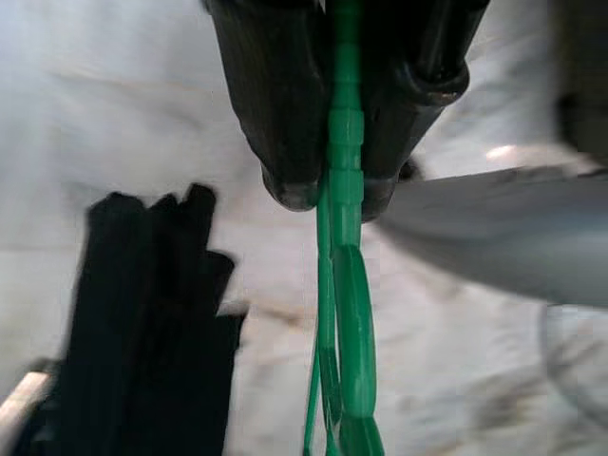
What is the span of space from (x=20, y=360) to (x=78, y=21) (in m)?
0.716

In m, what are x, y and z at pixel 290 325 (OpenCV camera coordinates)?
(-0.031, 0.220, 0.927)

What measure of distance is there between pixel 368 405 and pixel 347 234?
2.9cm

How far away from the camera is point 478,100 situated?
2.695 ft

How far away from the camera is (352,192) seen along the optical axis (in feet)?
0.219

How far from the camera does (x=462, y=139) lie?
85.1 centimetres

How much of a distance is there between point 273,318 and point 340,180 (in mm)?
865

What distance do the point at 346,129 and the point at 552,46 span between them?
1057mm

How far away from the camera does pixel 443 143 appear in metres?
0.844

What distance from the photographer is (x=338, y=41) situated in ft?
0.202

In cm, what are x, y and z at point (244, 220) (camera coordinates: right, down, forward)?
(-12.0, -3.1, 78.4)

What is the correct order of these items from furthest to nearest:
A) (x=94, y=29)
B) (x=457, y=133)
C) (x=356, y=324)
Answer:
1. (x=457, y=133)
2. (x=94, y=29)
3. (x=356, y=324)

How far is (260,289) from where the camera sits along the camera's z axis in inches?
33.70

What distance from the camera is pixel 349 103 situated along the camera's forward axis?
0.063 metres

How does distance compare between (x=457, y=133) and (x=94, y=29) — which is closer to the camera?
(x=94, y=29)

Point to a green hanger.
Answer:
[345,284]

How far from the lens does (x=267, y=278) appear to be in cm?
85.0
